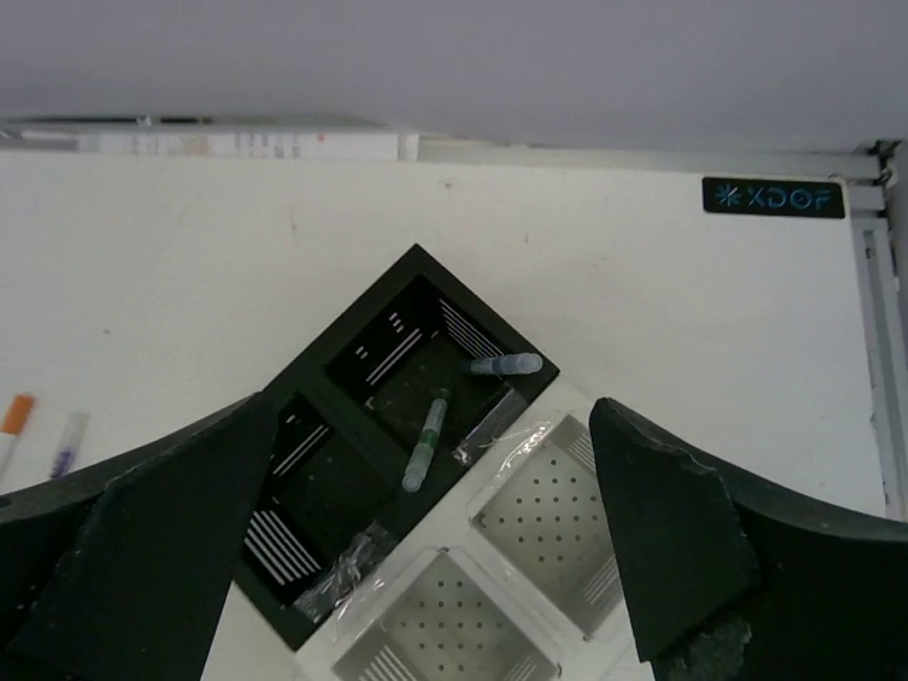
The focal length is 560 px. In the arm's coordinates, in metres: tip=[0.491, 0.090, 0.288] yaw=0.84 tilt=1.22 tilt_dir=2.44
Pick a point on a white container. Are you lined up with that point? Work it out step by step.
White container: at (468, 527)
Going straight down, the gripper lands at: (464, 469)
Gap right in the picture ≈ 0.002 m
Gap up in the picture ≈ -0.028 m
Picture right, in the arm's axes = (cos(yaw), sin(yaw)) = (cos(0.84), sin(0.84)) = (0.667, 0.745)
Picture up, in the arm's axes = (-sin(yaw), cos(yaw)) = (-0.745, 0.667)
Move = gap right × picture right + gap up × picture up = 0.002 × (0.667, 0.745) + (-0.028) × (-0.745, 0.667) = (0.022, -0.017) m
New position = tip + move = (0.491, 0.090) + (0.022, -0.017) = (0.513, 0.073) m
Distance to move = √(0.022² + (-0.017)²) = 0.028 m
Lined up (within 0.02 m)? 0.028 ≥ 0.02, so no
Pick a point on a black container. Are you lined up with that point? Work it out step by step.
Black container: at (341, 324)
Going straight down, the gripper lands at: (464, 469)
Gap right in the picture ≈ -0.067 m
Gap up in the picture ≈ 0.076 m
Picture right, in the arm's axes = (cos(yaw), sin(yaw)) = (cos(0.84), sin(0.84)) = (0.667, 0.745)
Picture up, in the arm's axes = (-sin(yaw), cos(yaw)) = (-0.745, 0.667)
Move = gap right × picture right + gap up × picture up = -0.067 × (0.667, 0.745) + 0.076 × (-0.745, 0.667) = (-0.101, 0.001) m
New position = tip + move = (0.491, 0.090) + (-0.101, 0.001) = (0.390, 0.091) m
Distance to move = √((-0.101)² + 0.001²) = 0.101 m
Lined up (within 0.02 m)? 0.101 ≥ 0.02, so no
